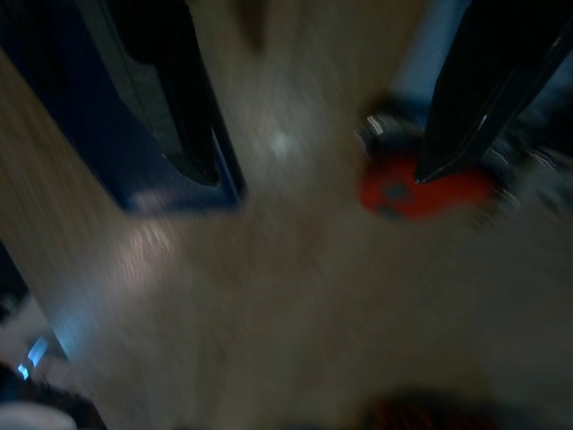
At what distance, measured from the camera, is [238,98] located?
141mm

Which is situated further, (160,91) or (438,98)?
(438,98)

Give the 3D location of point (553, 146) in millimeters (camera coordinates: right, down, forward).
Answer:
(99, -28, 129)

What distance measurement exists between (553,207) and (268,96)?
0.449 feet

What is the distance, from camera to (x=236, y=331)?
0.982 ft

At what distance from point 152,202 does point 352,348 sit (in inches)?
8.03

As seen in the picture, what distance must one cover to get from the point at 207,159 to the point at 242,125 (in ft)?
0.189

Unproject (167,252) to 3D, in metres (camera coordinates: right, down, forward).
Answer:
(-0.073, 0.019, 0.222)

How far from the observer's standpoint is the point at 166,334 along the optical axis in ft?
1.050

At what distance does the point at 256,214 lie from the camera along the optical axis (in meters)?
0.192

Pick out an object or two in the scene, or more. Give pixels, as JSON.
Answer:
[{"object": "red fob", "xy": [421, 188]}]

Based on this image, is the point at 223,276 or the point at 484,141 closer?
the point at 484,141

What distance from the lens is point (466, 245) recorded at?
18.8 cm

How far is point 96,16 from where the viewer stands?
0.188ft

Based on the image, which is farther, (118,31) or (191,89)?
(191,89)

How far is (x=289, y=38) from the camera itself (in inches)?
4.82

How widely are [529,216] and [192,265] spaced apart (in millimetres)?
190

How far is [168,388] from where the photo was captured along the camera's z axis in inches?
17.06
